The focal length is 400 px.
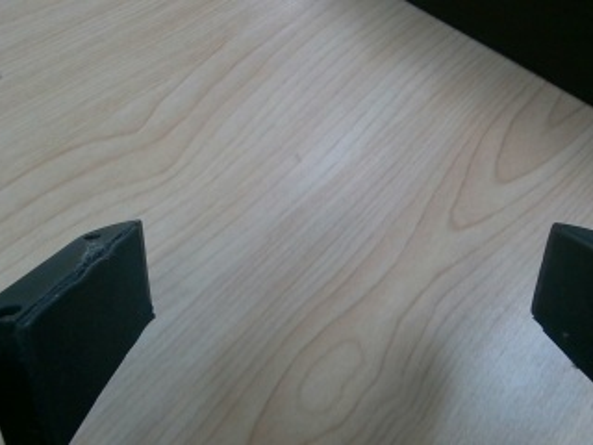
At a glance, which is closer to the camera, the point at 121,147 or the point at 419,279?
the point at 419,279

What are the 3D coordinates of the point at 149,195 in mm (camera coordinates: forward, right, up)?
(148, -54, 10)

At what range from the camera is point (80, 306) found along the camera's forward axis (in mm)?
67

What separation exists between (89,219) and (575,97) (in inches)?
7.89

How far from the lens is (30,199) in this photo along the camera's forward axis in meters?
0.15

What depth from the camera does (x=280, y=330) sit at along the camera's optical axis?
0.407 feet

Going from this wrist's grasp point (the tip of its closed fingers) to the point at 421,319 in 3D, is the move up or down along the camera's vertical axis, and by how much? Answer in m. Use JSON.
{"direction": "down", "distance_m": 0.023}

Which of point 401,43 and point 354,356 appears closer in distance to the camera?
point 354,356

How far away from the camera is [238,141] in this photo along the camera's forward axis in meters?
0.16

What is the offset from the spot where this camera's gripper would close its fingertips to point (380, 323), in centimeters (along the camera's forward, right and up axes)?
(1.1, 1.4, -2.4)

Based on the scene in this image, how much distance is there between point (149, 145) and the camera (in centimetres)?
15.9

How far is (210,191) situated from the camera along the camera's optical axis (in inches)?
5.84

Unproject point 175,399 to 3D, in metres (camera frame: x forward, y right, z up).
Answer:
(0.116, -0.035, -0.051)

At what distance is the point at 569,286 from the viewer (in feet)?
0.25

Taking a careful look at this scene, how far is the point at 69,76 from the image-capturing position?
0.587ft

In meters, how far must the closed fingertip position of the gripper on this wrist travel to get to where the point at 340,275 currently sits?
0.02

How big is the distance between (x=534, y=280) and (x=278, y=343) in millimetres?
86

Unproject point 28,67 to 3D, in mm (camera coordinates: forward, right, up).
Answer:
(183, -121, 70)

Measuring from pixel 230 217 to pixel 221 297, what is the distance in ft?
0.10

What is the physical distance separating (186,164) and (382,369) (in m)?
0.10

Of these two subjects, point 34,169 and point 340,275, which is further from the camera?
point 34,169

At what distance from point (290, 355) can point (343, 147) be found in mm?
81

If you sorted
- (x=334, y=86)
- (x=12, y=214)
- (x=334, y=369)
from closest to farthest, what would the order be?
(x=334, y=369) → (x=12, y=214) → (x=334, y=86)

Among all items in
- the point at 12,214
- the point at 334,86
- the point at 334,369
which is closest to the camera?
the point at 334,369

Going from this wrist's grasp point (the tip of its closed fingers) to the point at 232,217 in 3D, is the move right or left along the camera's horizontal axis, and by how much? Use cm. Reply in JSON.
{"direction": "left", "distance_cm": 3.4}

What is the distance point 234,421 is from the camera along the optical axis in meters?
0.11

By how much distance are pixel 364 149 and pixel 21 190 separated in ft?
0.43
